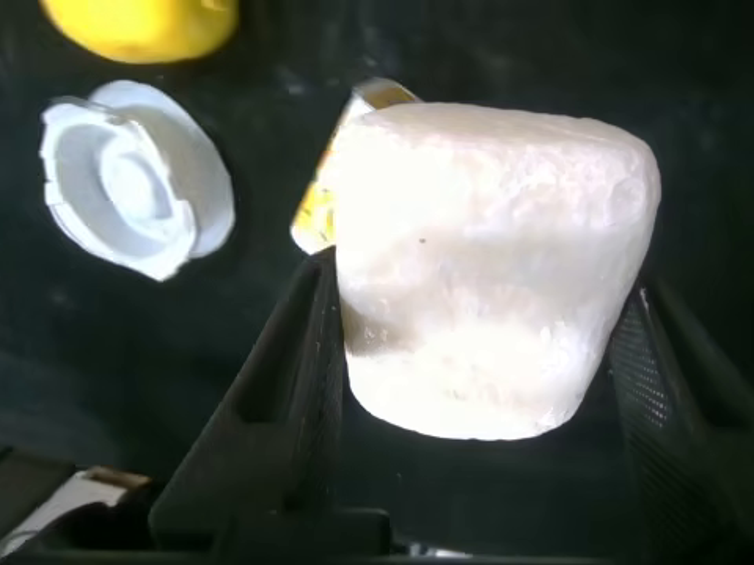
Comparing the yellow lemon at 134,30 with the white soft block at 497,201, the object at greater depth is the yellow lemon.
